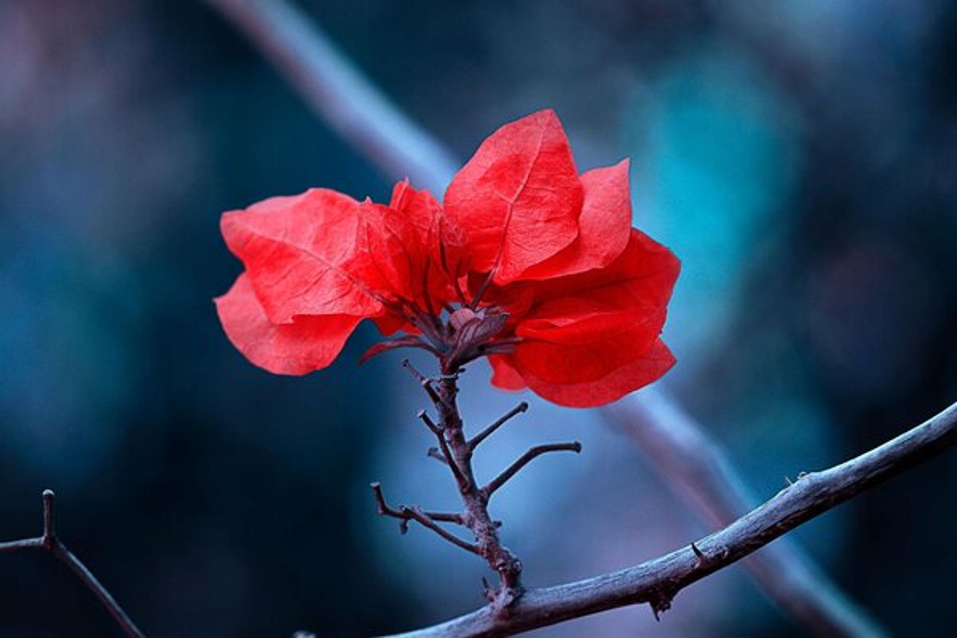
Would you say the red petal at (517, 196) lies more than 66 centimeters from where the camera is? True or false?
False.
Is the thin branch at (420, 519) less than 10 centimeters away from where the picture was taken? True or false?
False.
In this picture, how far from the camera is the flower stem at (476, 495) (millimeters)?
Roughly 282 millimeters.
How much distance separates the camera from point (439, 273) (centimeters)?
Roughly 29.9 centimeters.
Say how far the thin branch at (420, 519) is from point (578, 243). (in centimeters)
Roughly 6.4 centimeters.
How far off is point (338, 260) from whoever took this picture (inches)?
Roughly 11.9 inches.
